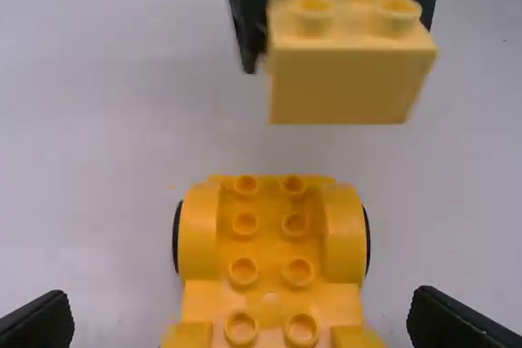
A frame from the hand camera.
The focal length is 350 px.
(1) Compute the lateral displacement of the orange-yellow chassis near (271, 270) from the center of the fingertips.
Solution: 9 mm right
(2) What forward advance puts the fingertips level with the orange-yellow chassis near (271, 270)?
Solution: 14 mm
